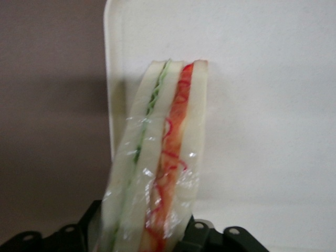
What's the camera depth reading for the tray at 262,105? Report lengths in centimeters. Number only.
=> 17.7
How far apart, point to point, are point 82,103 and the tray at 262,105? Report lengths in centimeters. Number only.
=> 16.3
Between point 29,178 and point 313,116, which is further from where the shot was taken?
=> point 29,178
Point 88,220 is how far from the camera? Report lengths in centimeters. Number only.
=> 11.9
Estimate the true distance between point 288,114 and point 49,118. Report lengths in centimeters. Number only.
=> 22.1
